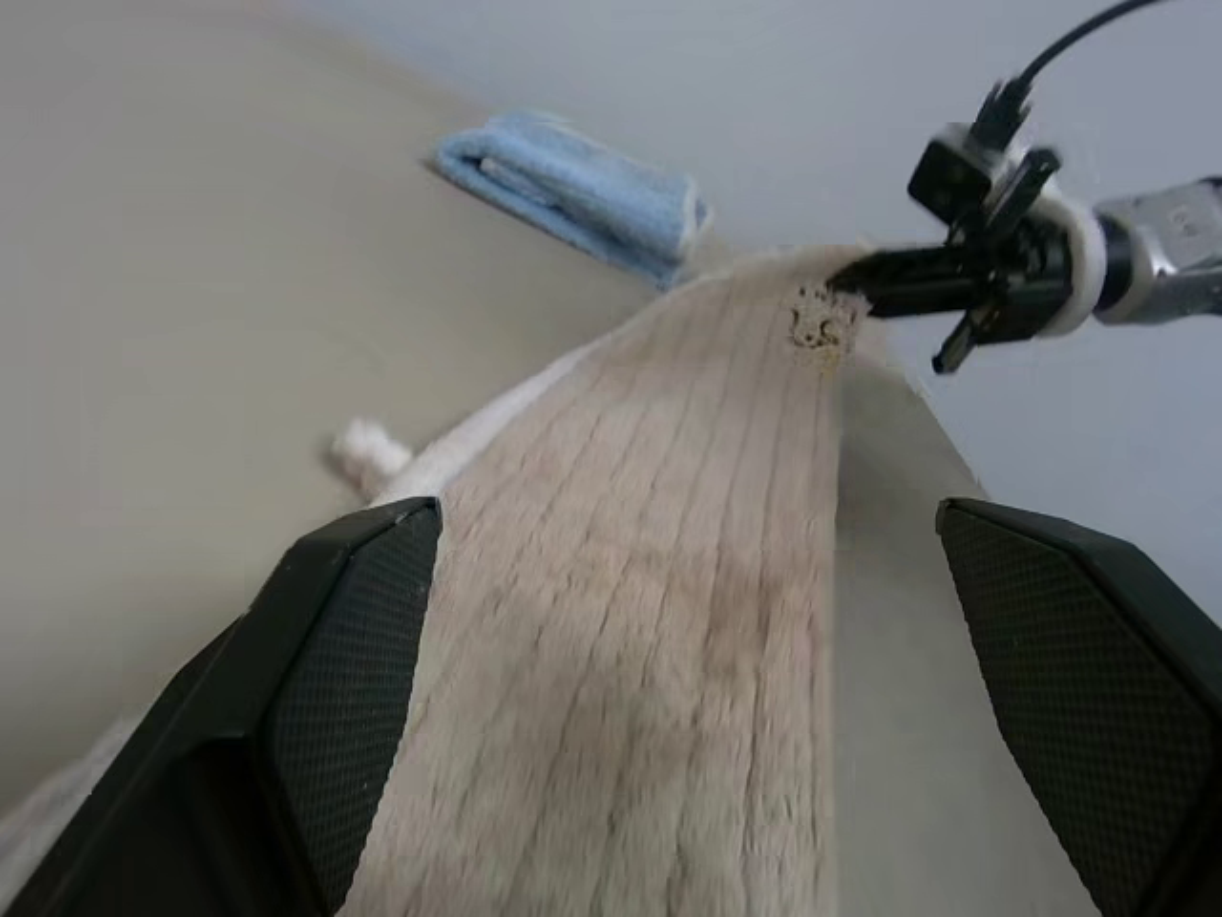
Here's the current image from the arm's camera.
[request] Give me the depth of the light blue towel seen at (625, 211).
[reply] 46.4 centimeters
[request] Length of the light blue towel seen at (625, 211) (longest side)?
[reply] 15.8 centimeters
